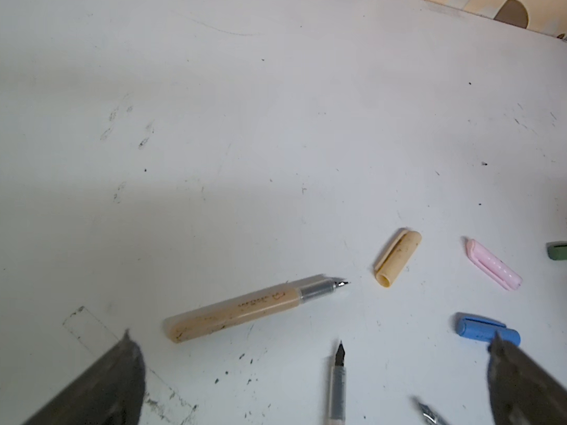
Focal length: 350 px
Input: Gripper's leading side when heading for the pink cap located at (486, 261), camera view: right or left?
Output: right
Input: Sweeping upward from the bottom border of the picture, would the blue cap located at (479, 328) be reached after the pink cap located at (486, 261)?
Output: no
